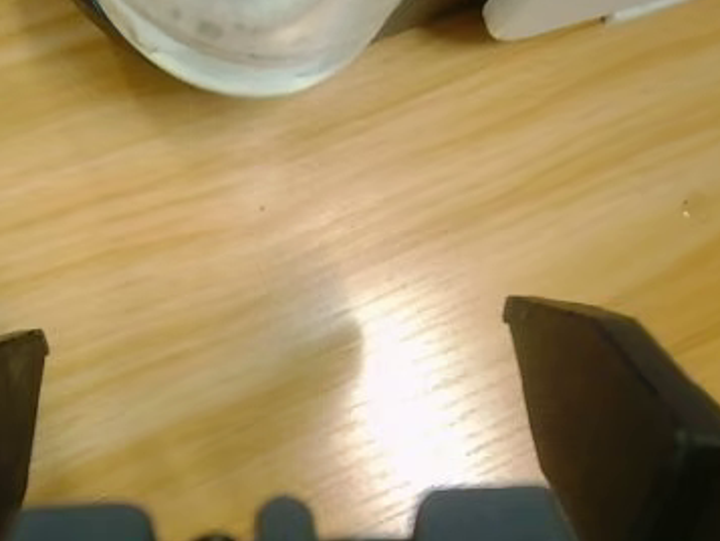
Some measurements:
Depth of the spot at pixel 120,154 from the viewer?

The spot at pixel 120,154 sits about 14.1 cm away.

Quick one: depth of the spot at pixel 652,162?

Approximately 19.2 cm.

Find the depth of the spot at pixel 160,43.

It's roughly 11.5 cm from the lens.

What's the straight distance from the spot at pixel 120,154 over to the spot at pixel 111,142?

About 0.3 cm apart.

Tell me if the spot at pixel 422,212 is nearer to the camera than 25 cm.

Yes

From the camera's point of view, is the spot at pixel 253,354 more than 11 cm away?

Yes

